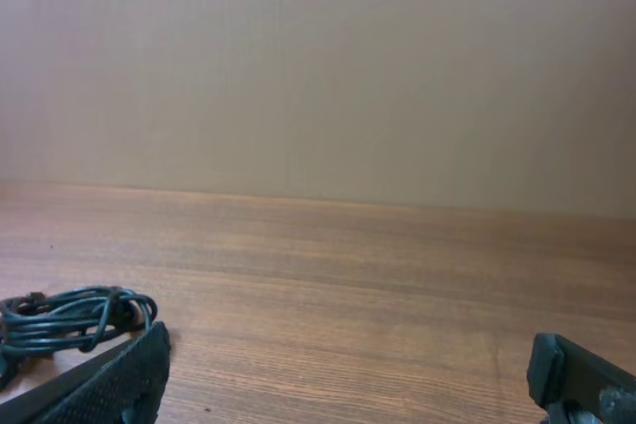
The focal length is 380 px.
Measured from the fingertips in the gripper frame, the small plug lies 293 mm left, 172 mm down and 159 mm forward.
